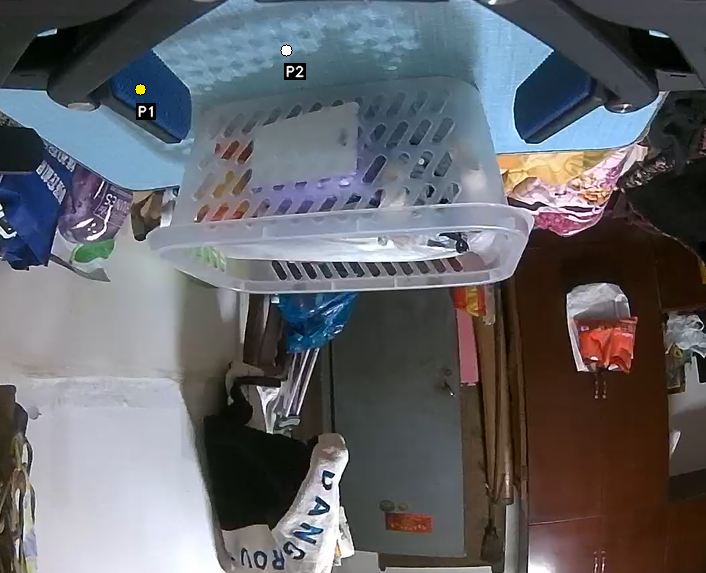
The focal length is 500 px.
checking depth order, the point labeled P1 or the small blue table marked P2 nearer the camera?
The point labeled P1 is nearer.

